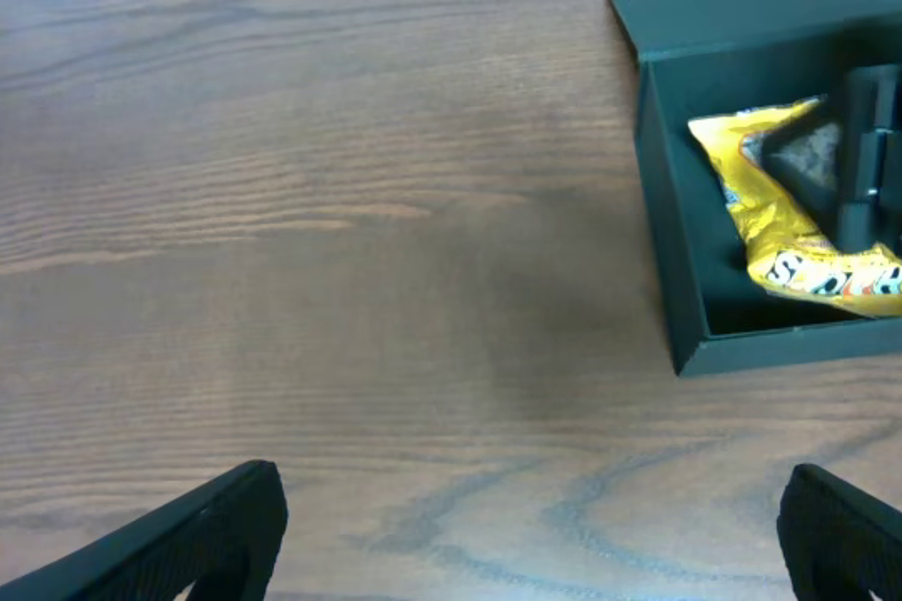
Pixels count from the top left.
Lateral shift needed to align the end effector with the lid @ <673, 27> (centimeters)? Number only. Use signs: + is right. 11.4
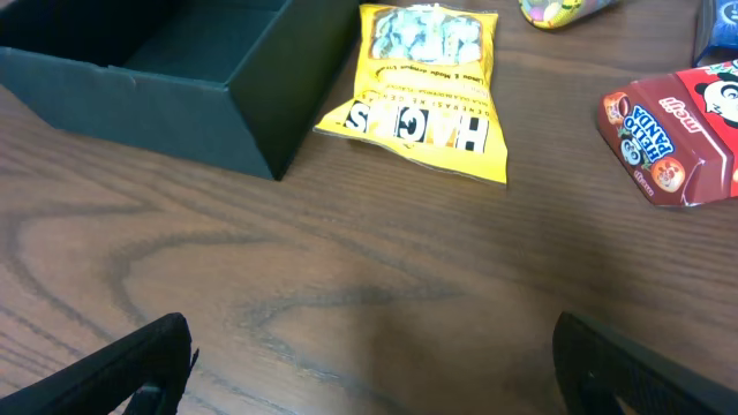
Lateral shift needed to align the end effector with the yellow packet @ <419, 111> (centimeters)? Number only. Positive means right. 3.1
